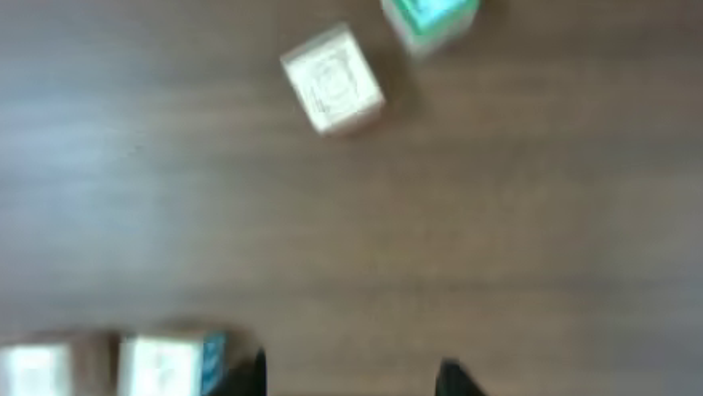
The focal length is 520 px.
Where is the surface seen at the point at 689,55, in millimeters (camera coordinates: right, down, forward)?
(146, -62, 222)

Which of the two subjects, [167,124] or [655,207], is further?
[167,124]

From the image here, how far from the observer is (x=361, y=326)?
23.7 cm

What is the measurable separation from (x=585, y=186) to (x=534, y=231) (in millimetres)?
30

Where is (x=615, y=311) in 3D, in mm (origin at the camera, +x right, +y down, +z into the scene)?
(116, 50, 226)

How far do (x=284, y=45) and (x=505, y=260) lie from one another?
14.0 cm

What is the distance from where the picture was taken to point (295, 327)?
0.239m

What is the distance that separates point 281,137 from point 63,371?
138 mm

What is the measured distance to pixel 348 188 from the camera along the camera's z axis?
0.777ft

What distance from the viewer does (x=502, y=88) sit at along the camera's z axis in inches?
9.07

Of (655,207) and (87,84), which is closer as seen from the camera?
(655,207)

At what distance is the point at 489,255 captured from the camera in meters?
0.231

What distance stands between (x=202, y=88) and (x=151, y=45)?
0.109 ft

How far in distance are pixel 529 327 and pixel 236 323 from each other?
0.436 ft

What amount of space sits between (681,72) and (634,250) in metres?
0.080

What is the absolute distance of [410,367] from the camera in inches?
9.24

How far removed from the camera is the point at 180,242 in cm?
24.4

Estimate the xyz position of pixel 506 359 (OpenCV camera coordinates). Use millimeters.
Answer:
(69, 72, 231)

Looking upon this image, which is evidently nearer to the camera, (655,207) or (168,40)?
(655,207)

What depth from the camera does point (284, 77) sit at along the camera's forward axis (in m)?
0.239

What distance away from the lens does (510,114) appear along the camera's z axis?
0.230 metres
